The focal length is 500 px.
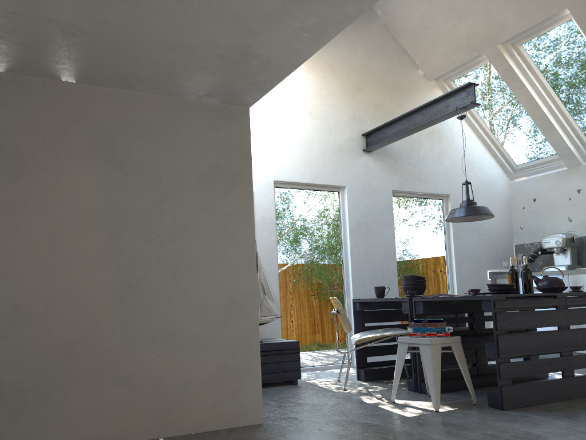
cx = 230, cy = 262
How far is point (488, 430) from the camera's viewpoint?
9.70ft

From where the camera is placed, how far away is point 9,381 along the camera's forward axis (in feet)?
8.85

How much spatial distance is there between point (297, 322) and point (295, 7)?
3.85 meters

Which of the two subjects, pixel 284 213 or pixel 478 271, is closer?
pixel 284 213

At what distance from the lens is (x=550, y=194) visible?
6586 millimetres

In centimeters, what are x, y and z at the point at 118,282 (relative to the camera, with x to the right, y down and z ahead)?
(-67, 12, 298)

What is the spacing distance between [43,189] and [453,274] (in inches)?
216

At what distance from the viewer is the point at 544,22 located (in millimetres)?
5345

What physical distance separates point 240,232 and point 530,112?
4.85 metres

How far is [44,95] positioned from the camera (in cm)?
290

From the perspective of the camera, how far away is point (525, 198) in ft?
22.7

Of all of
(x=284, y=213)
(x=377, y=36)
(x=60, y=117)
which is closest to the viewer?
(x=60, y=117)

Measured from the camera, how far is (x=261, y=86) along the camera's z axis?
310 cm

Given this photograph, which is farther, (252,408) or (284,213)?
(284,213)

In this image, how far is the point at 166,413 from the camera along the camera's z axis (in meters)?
3.03

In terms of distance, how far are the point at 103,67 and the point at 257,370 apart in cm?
206

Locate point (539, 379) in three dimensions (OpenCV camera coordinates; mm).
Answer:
(2844, 1079, 4629)

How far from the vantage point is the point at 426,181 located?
649cm

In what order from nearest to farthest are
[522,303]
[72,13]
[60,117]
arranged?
[72,13]
[60,117]
[522,303]

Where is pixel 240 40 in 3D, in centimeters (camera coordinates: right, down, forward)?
(6, -113, 255)

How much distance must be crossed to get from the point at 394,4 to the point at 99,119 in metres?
4.81

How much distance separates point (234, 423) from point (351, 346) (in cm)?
299
